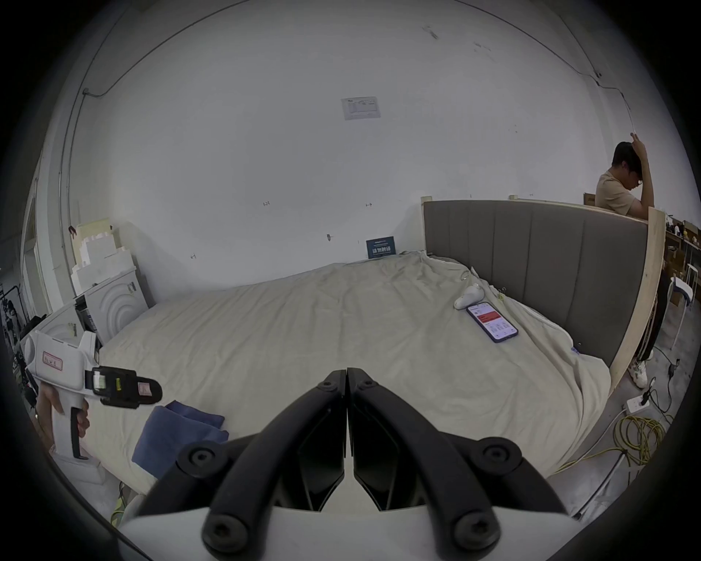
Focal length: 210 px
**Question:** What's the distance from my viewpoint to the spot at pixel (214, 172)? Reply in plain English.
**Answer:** 102.4cm, roughly.

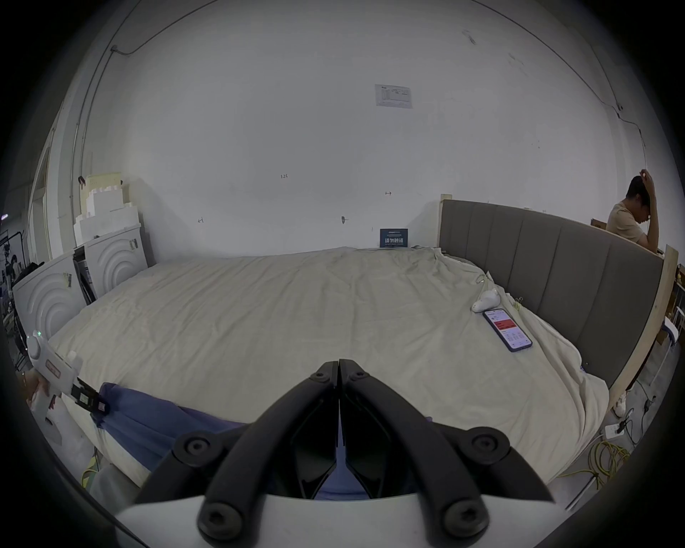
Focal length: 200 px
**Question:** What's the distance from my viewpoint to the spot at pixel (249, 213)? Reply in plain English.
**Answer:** 114.4cm, roughly.

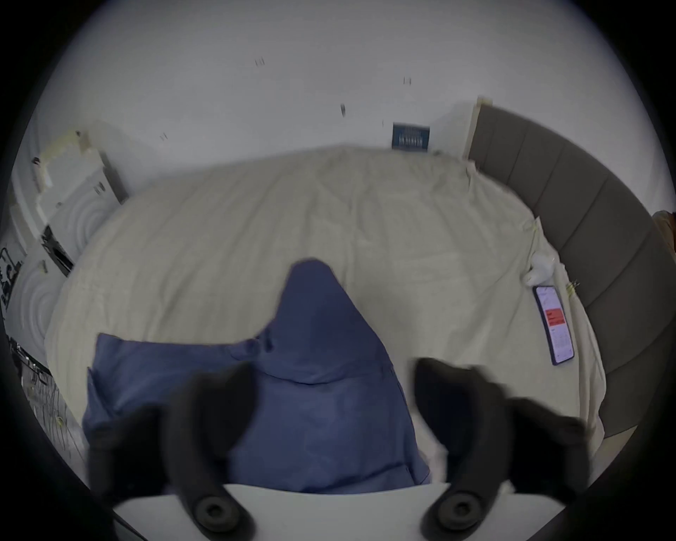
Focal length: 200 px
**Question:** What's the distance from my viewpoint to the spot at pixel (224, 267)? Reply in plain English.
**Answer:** 34.1cm, roughly.

